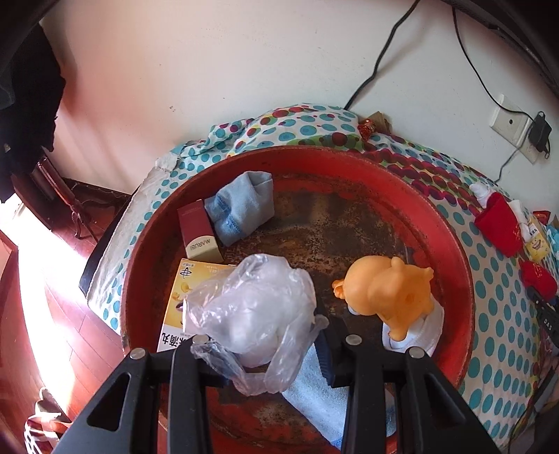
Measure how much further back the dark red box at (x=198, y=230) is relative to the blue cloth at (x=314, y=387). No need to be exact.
around 7 cm
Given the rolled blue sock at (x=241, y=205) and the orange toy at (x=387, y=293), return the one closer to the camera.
the orange toy
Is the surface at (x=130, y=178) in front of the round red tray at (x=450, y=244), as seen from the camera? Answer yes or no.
no
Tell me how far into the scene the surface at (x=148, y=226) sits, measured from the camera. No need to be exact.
around 18 cm
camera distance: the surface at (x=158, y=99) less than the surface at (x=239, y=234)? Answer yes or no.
no
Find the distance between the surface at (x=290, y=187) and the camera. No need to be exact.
around 25 cm
